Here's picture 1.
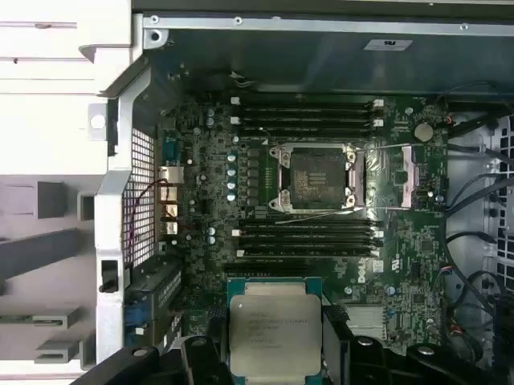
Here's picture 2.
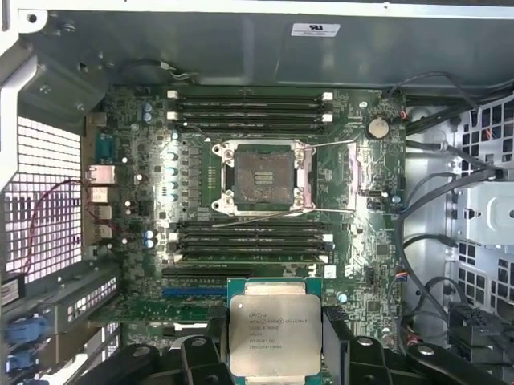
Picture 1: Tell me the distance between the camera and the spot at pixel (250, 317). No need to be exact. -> 144 mm
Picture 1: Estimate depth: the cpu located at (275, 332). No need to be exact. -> 144 mm
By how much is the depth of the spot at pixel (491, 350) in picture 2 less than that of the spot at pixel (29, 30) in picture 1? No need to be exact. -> 98 mm
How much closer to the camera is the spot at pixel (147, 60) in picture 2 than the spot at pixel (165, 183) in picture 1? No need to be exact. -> 49 mm
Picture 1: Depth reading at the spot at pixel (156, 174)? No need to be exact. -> 306 mm
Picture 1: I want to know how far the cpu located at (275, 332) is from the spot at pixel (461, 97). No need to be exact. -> 347 mm
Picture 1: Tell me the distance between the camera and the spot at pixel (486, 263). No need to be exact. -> 367 mm
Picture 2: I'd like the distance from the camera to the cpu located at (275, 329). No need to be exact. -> 144 mm
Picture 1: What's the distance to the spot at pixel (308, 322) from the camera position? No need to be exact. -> 144 mm
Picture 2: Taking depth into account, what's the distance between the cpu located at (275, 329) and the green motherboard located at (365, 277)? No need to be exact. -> 213 mm
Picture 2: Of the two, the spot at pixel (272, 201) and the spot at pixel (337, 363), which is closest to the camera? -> The spot at pixel (337, 363)
